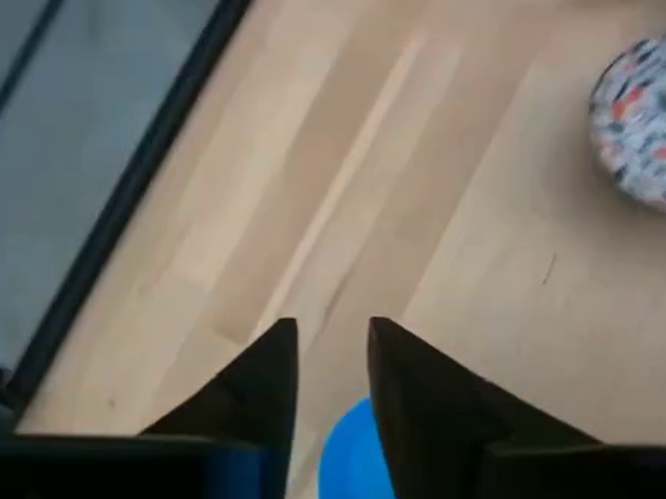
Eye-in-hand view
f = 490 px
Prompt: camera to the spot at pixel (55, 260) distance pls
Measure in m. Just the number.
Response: 1.391

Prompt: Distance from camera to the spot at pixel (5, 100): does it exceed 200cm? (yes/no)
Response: no

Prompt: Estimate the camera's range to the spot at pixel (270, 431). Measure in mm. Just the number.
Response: 64

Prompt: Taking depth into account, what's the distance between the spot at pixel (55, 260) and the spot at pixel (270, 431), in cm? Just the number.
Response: 156.4

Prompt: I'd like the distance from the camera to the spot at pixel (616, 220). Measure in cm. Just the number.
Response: 36.3

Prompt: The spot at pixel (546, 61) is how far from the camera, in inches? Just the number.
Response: 15.6

